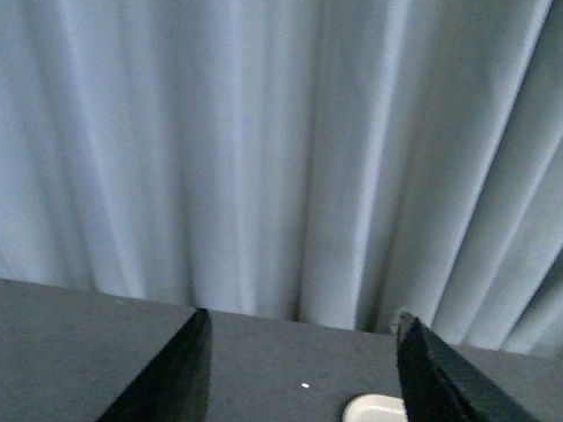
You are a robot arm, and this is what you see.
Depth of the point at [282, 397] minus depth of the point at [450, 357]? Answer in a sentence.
The point at [282, 397] sits deeper in the scene than the point at [450, 357], by 359 millimeters.
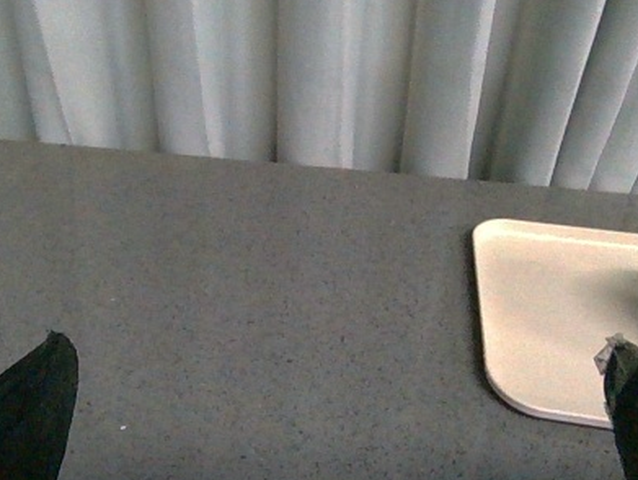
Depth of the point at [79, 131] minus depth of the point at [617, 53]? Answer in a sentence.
The point at [79, 131] sits deeper in the scene than the point at [617, 53], by 112 millimeters.
